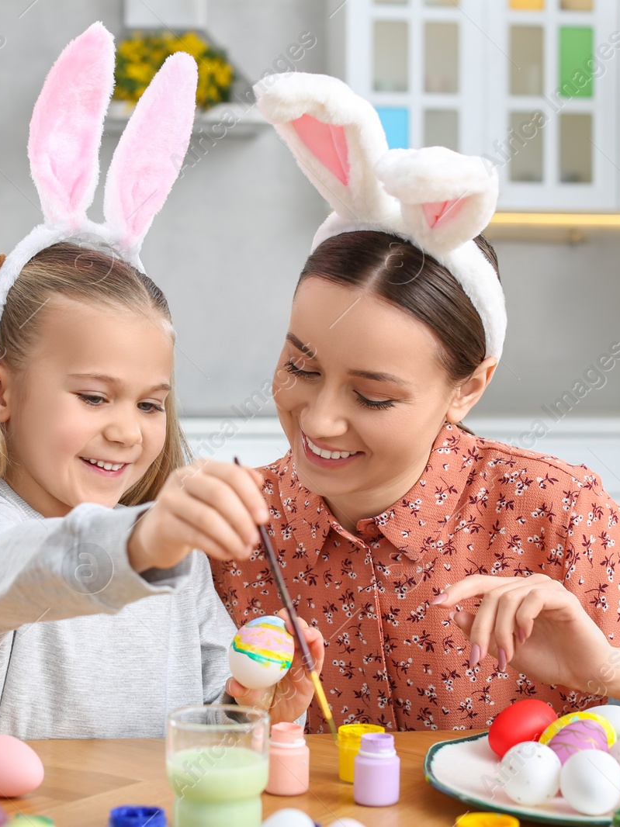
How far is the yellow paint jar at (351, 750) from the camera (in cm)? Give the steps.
Edge pixels: (377, 724), (342, 780)
True size ≈ 5.4 cm
Size in pixels = √((377 - 342)² + (780 - 724)²) = 66 px
Focal length ≈ 1110 px
Distance from the camera = focal length · true size / size in pixels = 1110 · 5.4 / 66 = 90.8 cm
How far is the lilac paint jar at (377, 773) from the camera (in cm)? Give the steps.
Edge pixels: (377, 732), (376, 806)
True size ≈ 5.7 cm
Size in pixels = √((377 - 376)² + (806 - 732)²) = 74 px
Distance from the camera = focal length · true size / size in pixels = 1110 · 5.7 / 74 = 85.5 cm
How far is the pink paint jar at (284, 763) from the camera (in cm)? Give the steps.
Edge pixels: (292, 722), (286, 795)
True size ≈ 5.7 cm
Size in pixels = √((292 - 286)² + (795 - 722)²) = 73 px
Distance from the camera = focal length · true size / size in pixels = 1110 · 5.7 / 73 = 86.7 cm
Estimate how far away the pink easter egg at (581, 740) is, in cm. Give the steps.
Edge pixels: (547, 745), (603, 728)
True size ≈ 4.5 cm
Size in pixels = √((603 - 547)² + (745 - 728)²) = 59 px
Distance from the camera = focal length · true size / size in pixels = 1110 · 4.5 / 59 = 84.7 cm
